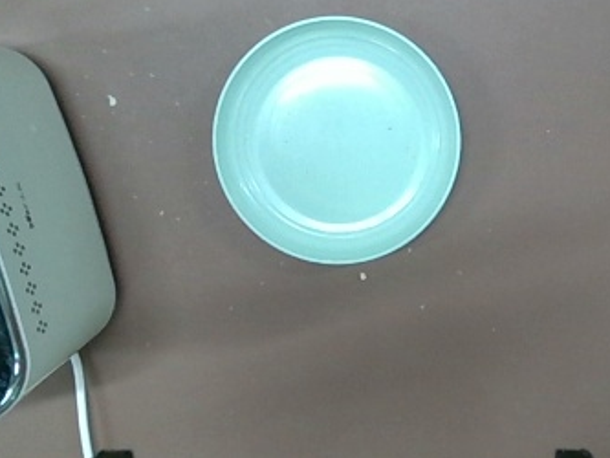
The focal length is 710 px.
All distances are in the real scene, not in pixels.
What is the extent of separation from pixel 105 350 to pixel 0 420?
115 mm

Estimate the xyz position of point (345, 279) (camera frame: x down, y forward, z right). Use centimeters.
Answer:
(4.3, 61.1, 3.6)

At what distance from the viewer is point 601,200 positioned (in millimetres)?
576

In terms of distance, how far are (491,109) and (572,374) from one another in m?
0.24

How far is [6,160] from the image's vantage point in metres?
0.49

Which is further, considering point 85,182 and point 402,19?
point 85,182

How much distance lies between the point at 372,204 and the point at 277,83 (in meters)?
0.12

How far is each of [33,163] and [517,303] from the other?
397mm

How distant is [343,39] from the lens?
0.56m

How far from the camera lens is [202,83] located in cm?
59.2

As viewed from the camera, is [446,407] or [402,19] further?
[446,407]

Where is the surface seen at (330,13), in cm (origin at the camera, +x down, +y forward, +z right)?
(-17.5, 57.1, 2.1)

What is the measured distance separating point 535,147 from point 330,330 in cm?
23.5

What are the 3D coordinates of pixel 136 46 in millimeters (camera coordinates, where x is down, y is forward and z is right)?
(-149, 592, -136)

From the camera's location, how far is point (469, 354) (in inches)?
24.11

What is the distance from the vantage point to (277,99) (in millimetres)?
580

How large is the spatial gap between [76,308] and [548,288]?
0.38 m

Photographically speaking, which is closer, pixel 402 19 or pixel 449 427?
pixel 402 19

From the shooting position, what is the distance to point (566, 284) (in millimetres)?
592

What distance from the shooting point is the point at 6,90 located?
52.0 cm

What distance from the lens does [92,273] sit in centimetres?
57.9
